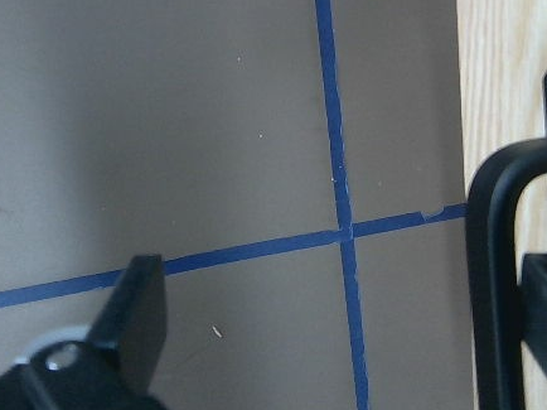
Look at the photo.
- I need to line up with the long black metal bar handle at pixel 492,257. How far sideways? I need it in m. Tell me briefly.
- Looks like 0.036 m to the right.
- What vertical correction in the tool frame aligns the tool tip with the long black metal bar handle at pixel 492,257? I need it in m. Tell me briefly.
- Looks like 0.011 m up.
